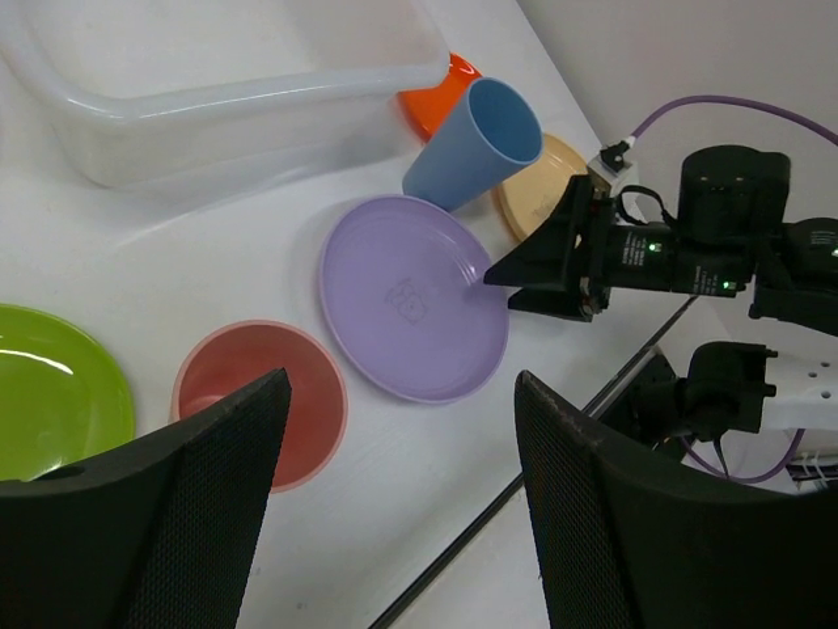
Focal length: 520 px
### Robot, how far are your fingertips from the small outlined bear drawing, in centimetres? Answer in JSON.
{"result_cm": 33.3}

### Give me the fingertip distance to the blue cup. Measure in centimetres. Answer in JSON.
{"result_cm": 35.1}

